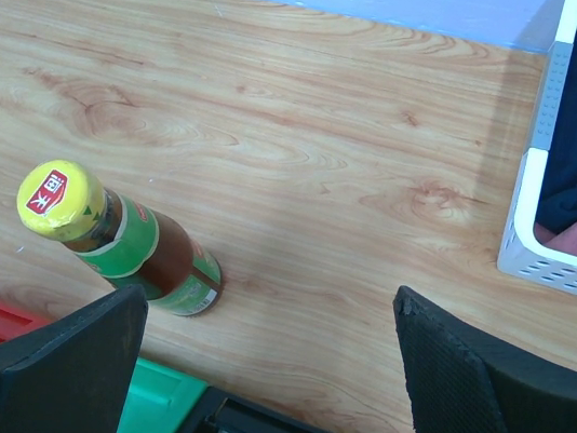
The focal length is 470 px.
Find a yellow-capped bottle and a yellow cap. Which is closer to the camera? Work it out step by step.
Yellow-capped bottle: at (133, 244), depth ~ 22.4 cm
Yellow cap: at (59, 194), depth ~ 18.5 cm
Compare the depths: 18.5 < 22.4
Closer: yellow cap
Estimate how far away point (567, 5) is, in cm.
30.3
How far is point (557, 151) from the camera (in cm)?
29.7
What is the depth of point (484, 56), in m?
0.392
